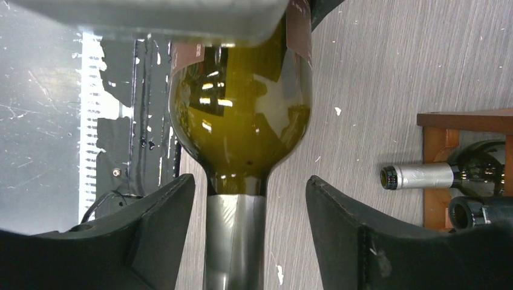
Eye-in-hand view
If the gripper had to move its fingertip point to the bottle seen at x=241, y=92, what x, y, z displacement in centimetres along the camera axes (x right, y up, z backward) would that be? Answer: (-0.2, 4.1, 4.3)
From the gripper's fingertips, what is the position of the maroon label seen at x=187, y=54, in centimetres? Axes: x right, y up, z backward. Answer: (-2.6, 5.9, 3.5)
